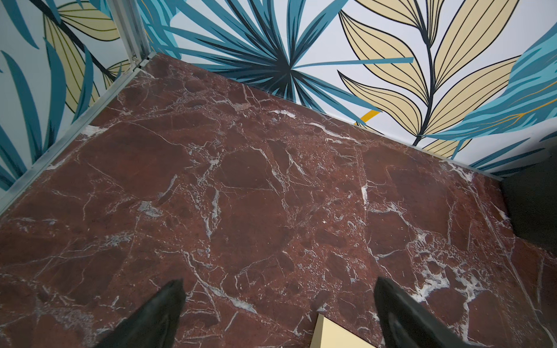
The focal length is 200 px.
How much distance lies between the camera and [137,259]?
0.24m

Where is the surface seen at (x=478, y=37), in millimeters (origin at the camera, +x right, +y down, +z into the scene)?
(320, -205, 319)

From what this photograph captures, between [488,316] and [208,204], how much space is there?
47.0 cm

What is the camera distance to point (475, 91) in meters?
0.38

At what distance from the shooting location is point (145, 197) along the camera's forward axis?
0.27 m

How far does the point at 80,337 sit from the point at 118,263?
0.07 m

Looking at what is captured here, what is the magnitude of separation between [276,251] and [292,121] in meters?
0.24

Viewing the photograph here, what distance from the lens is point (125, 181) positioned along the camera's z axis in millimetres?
277

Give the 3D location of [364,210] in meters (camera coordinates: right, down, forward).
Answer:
(0.153, 0.060, 0.354)

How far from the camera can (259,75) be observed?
432mm

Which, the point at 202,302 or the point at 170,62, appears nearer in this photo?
the point at 202,302

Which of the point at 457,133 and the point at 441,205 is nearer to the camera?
the point at 441,205

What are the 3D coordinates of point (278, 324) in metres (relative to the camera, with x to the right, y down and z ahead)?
(0.000, 0.172, 0.244)

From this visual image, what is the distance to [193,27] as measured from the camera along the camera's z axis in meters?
0.38

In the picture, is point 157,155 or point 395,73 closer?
point 157,155

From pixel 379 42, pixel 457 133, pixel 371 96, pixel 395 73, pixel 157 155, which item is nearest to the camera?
pixel 157 155

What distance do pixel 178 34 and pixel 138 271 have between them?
1.321 feet

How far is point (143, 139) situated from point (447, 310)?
532 millimetres

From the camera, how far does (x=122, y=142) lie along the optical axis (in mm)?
302

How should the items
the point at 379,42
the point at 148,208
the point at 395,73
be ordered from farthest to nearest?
the point at 395,73 → the point at 379,42 → the point at 148,208

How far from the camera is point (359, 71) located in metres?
0.39

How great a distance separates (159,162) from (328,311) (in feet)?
1.02

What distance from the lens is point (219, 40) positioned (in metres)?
0.39
